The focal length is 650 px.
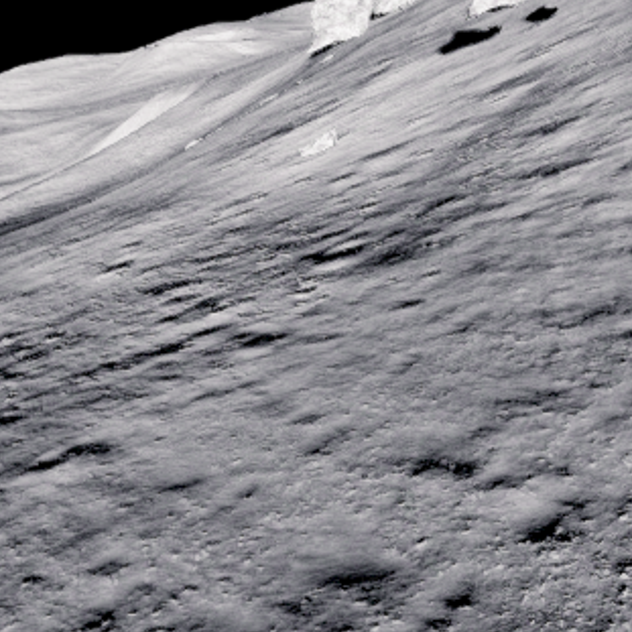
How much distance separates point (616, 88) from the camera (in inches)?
878

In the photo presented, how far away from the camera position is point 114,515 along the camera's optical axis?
10474mm

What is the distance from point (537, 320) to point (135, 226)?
2548cm

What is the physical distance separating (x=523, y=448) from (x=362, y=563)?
284cm

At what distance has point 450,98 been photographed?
98.4 ft

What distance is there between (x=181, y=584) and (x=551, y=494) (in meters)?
4.97

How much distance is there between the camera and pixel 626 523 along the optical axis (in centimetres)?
706

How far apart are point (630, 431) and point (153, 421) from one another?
900 centimetres

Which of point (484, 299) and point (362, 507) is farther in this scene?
point (484, 299)

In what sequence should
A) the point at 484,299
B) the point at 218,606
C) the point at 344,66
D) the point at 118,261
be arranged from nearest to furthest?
the point at 218,606, the point at 484,299, the point at 118,261, the point at 344,66

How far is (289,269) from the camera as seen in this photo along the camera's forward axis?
1939cm

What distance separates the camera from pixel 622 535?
6.92 metres

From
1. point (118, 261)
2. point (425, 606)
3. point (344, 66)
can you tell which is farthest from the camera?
point (344, 66)

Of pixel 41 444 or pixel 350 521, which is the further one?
pixel 41 444

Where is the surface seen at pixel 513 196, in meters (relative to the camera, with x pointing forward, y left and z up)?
(18.20, -5.36, 3.15)

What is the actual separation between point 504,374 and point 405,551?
412 centimetres

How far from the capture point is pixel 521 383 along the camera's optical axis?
34.1ft

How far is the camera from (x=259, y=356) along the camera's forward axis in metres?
14.7

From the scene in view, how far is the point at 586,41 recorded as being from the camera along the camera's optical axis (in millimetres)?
28270

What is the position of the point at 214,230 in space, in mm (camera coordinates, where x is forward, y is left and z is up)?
(26779, 4079, 3276)

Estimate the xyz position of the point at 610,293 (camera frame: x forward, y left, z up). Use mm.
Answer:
(11992, -5382, 350)

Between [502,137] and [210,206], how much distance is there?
13.8 m

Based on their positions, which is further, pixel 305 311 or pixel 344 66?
pixel 344 66
